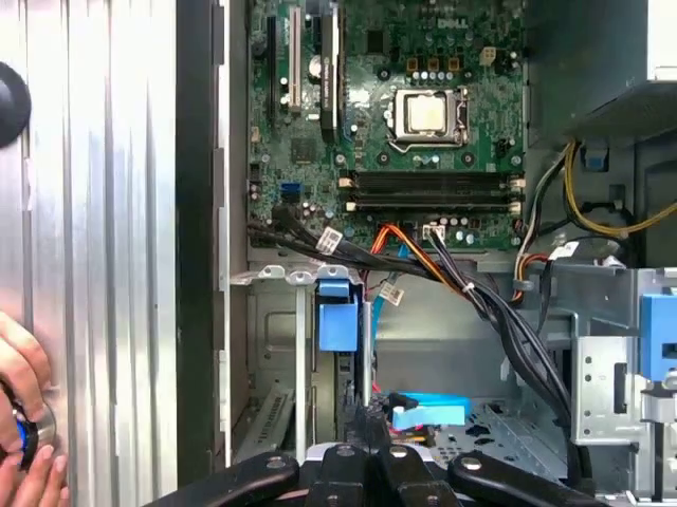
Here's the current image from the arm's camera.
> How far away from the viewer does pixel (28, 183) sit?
39.3 cm
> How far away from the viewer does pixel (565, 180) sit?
35.4 cm
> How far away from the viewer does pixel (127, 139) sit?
39.0 cm
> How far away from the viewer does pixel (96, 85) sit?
38.9 cm
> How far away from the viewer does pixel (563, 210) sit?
38.3 cm
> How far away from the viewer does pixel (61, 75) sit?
39.0 cm
